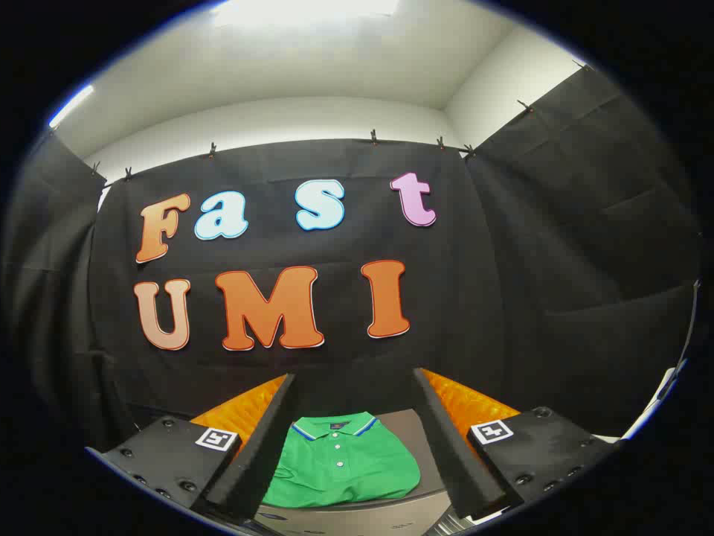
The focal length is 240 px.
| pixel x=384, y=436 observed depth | 35 cm |
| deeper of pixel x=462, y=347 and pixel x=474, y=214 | Pixel x=474, y=214 |
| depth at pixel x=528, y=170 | 83 cm |
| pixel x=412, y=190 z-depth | 106 cm |
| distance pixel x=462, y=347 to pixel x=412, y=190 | 83 cm |
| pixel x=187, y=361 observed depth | 71 cm |
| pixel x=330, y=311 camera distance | 86 cm |
